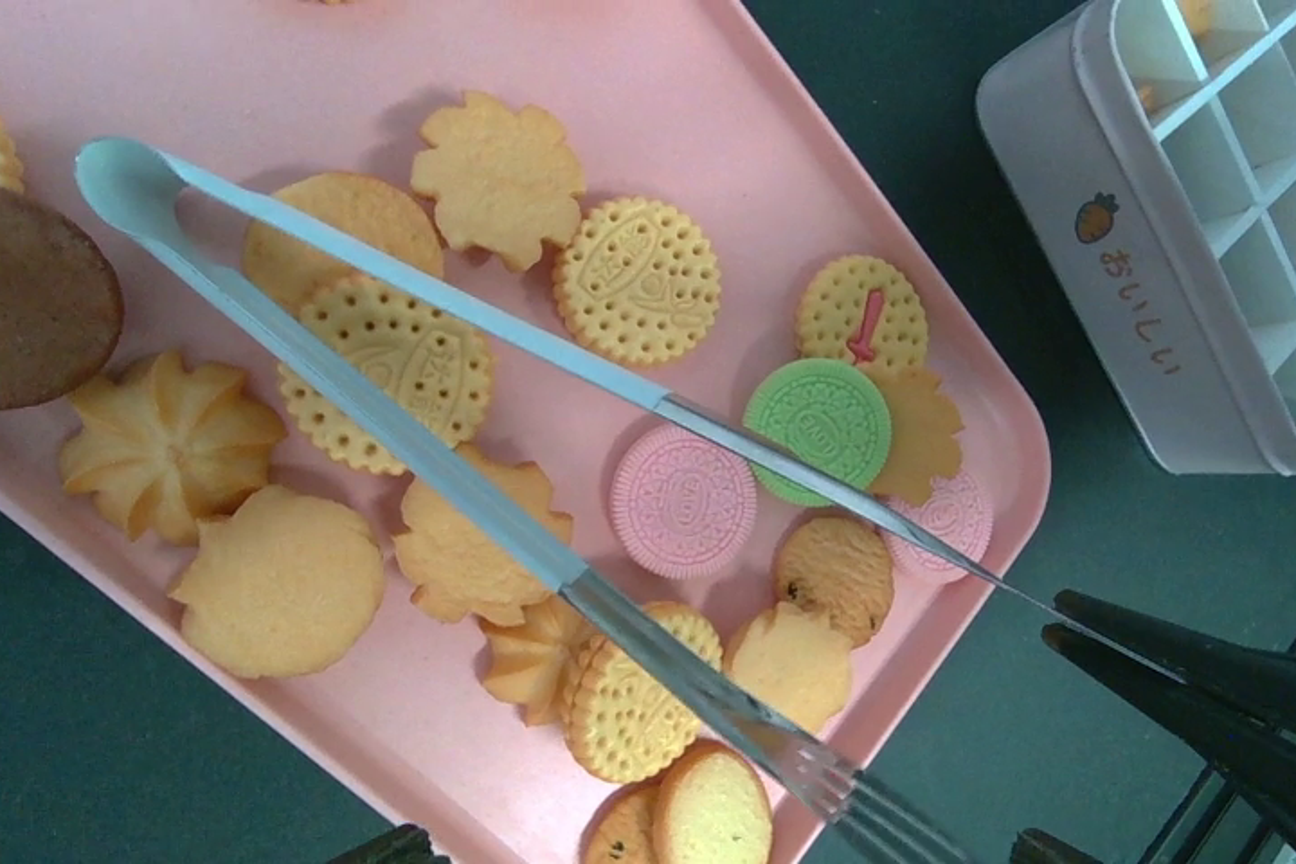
[request] I'm curious how wide the orange cookie located at (x=499, y=179) is.
1: 8 centimetres 2: 4 centimetres
[reply] 2: 4 centimetres
[request] depth check: the white compartment box located at (x=1262, y=292) vs the pale pink cookie located at (x=684, y=486), which is farther
1: the white compartment box 2: the pale pink cookie
[reply] 1: the white compartment box
[request] How far is the pale pink cookie located at (x=684, y=486) to the pink tray located at (x=278, y=89)?
1: 57 centimetres 2: 7 centimetres 3: 28 centimetres 4: 14 centimetres
[reply] 4: 14 centimetres
